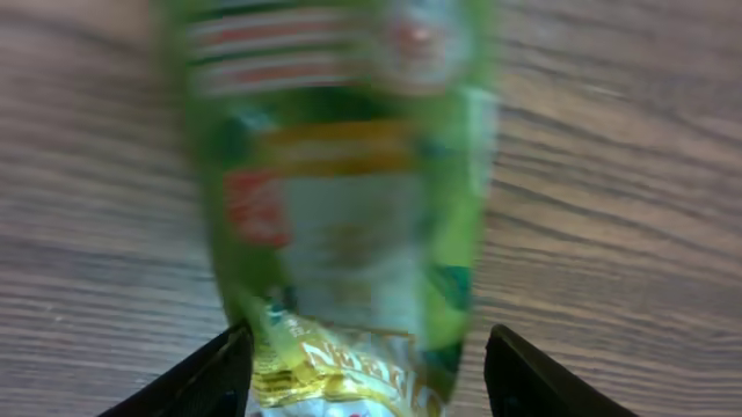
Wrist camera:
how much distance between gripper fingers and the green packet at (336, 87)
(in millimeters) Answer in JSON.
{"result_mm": 67}
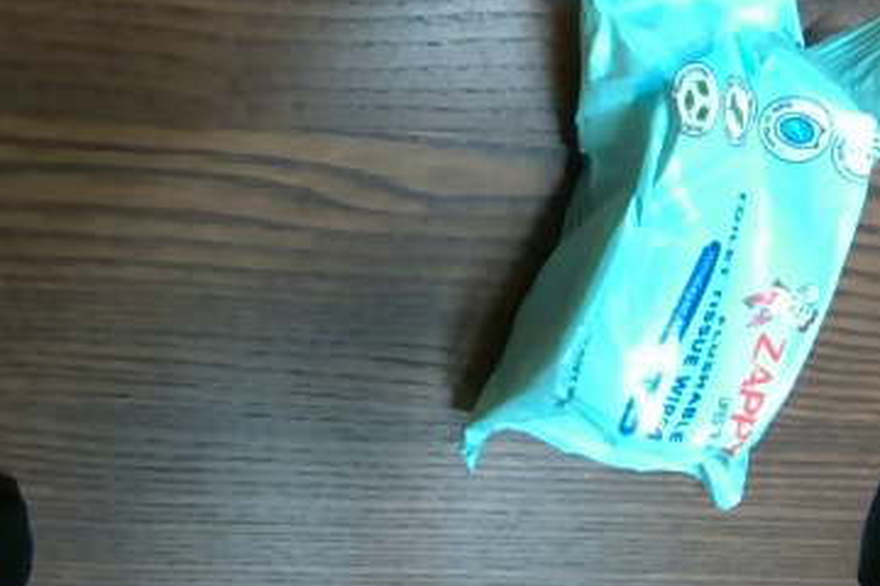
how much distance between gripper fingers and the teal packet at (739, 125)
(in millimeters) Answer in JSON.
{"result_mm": 105}
